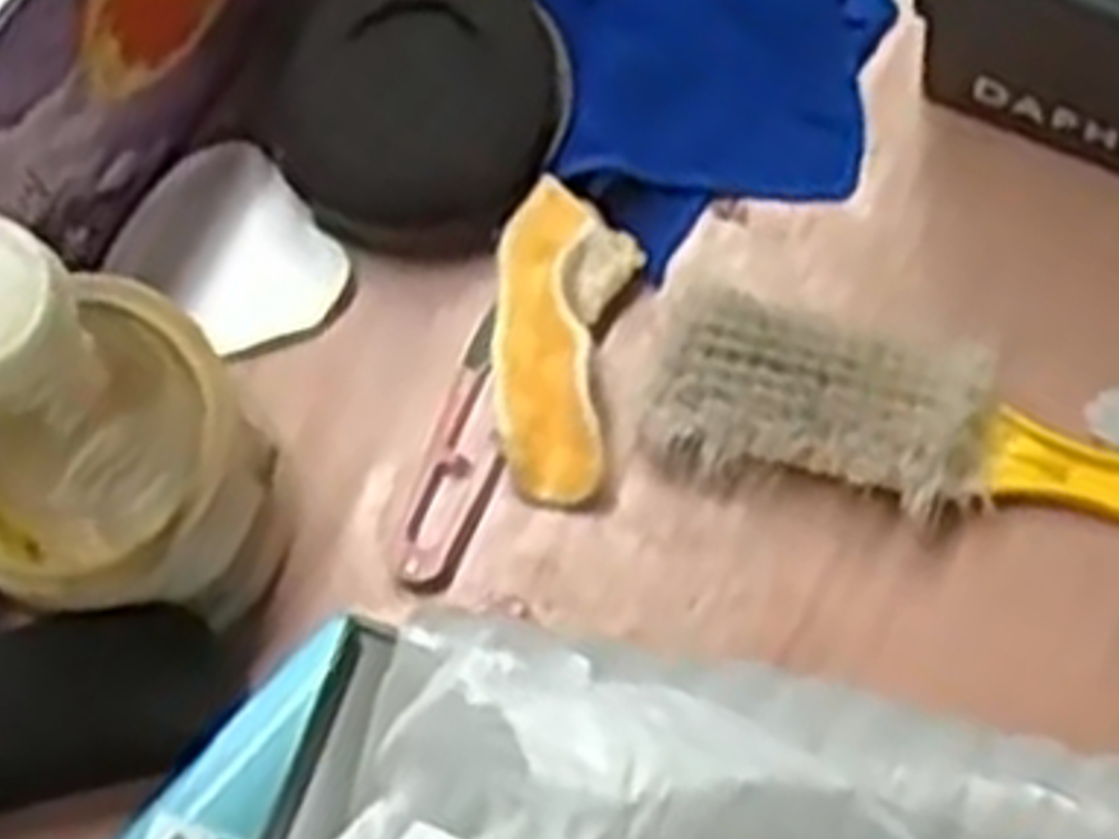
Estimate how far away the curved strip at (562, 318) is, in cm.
63.3
